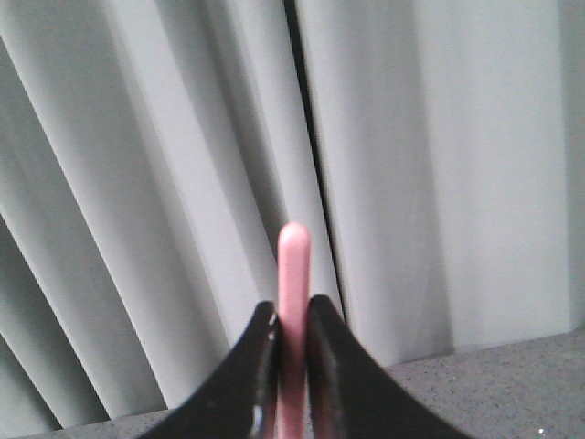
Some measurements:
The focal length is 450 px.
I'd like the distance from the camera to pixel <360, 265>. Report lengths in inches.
Around 18.8 in.
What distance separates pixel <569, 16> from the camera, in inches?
Close to 14.9 in.
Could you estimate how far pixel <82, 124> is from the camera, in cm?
Its depth is about 44.3 cm.
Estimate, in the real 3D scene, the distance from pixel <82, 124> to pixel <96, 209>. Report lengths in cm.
Close to 8.6 cm.
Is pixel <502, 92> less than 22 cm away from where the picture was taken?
No
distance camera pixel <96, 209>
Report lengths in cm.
Around 46.5 cm.
